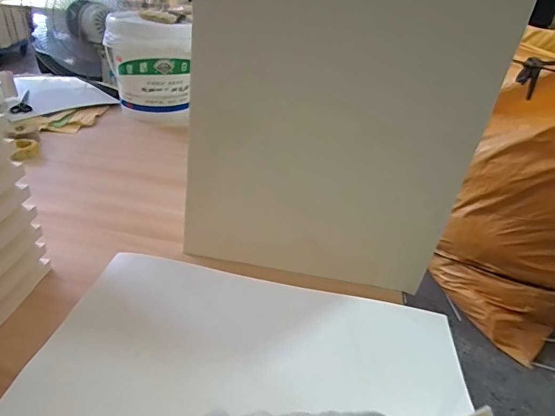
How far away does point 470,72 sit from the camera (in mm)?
522

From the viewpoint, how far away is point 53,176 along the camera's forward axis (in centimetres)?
84.0

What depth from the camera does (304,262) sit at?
0.659 metres

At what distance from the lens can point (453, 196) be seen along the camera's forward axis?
576 millimetres

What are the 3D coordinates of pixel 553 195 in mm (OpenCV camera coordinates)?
(924, -42, 1485)

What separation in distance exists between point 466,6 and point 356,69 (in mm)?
139

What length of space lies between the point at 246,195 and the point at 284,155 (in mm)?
84

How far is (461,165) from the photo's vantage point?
55.7cm

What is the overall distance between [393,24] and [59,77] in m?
1.181

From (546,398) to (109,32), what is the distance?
1.701 meters

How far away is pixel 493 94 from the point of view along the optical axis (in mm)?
516

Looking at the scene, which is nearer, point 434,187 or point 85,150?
point 434,187

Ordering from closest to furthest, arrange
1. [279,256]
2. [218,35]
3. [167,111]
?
[218,35] < [279,256] < [167,111]

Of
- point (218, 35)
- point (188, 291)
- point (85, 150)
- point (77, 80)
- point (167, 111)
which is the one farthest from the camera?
point (77, 80)

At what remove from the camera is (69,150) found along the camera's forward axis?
958 millimetres

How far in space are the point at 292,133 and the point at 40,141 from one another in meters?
0.658

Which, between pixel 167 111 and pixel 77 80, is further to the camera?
pixel 77 80

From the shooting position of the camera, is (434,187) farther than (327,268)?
No

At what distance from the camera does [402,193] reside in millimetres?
597

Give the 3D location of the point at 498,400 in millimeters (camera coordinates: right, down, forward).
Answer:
(727, 638, 1446)

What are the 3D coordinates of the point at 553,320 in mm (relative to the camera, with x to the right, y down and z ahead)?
(1016, 418, 1633)

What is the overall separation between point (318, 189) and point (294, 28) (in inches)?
8.75

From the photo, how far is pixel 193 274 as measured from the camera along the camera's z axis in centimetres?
47.4
